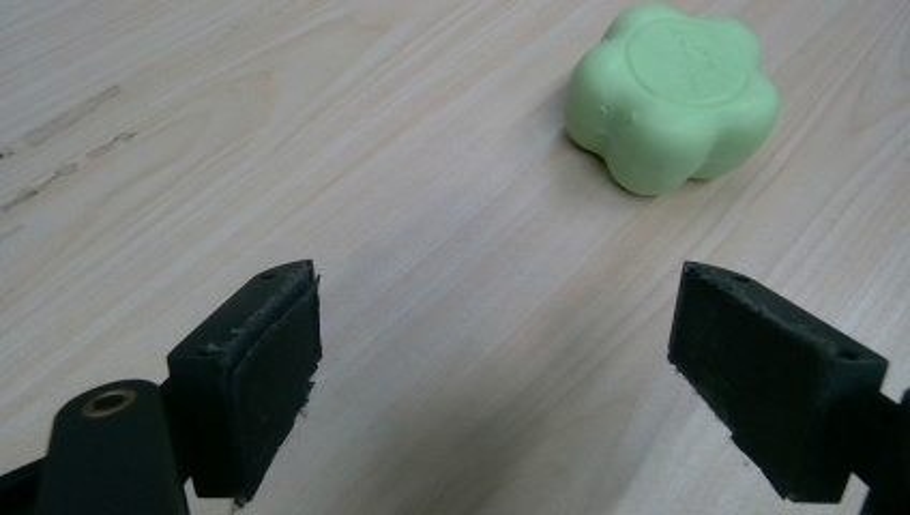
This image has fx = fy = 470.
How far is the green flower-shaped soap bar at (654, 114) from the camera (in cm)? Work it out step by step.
Physical size ≈ 6.2 cm
Endpoints: (607, 162), (744, 26)
Size in the image = sqrt((744 - 607)^2 + (162 - 26)^2) = 193 px
Distance = focal length * physical size / size in the image = 470 * 6.2 / 193 = 15.1 cm
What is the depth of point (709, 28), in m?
0.151
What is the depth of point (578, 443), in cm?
13.3
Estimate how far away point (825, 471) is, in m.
0.065
